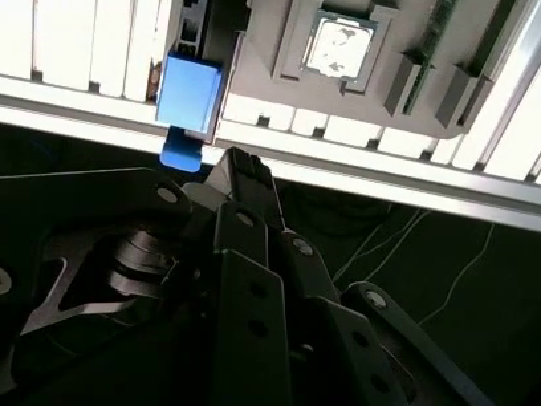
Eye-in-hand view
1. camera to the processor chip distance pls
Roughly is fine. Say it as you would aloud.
thirty-one centimetres
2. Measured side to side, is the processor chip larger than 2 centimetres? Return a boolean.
true
